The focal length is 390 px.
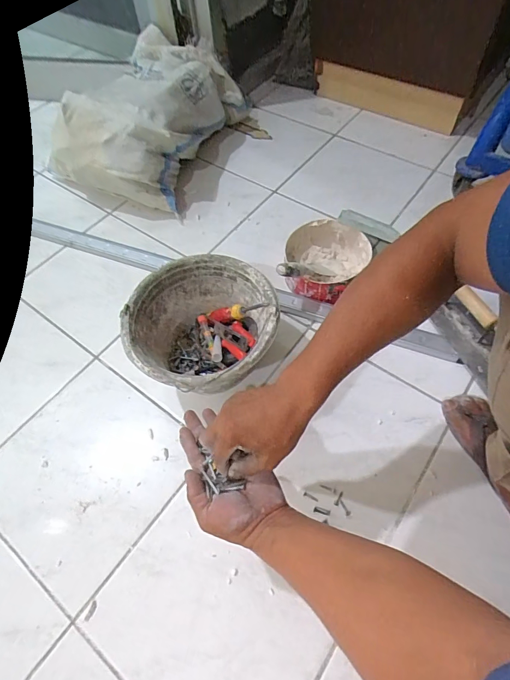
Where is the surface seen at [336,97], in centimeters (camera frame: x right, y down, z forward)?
(23.2, -68.9, 109.5)

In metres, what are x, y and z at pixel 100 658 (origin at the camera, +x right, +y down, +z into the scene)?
(-0.202, 0.416, 0.503)

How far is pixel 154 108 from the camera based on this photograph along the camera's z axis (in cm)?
81.2

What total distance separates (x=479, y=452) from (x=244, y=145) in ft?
2.961

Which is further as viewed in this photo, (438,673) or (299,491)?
(299,491)

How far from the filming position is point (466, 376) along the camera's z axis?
668mm

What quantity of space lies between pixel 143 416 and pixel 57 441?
14.8cm

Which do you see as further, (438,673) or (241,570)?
(241,570)

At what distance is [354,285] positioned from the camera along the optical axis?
39.3 cm

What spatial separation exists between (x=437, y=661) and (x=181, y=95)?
3.351ft

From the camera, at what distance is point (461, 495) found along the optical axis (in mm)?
581

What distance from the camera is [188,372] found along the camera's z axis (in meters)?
0.667

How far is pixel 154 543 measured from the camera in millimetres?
564

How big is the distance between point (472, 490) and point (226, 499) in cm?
39.2

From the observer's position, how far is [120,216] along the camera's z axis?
92.9 cm

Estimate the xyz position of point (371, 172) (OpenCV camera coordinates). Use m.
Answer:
(0.293, -0.421, 0.970)

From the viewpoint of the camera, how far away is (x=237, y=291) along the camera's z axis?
686 millimetres

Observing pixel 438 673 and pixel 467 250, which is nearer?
pixel 438 673

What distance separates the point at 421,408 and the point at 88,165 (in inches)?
32.83

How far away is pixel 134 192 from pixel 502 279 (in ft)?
2.602

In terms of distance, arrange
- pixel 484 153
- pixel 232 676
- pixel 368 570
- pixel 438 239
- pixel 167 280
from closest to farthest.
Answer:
pixel 368 570
pixel 438 239
pixel 232 676
pixel 167 280
pixel 484 153

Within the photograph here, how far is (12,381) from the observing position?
0.715m

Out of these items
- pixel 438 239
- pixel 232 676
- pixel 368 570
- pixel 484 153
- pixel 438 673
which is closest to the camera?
pixel 438 673
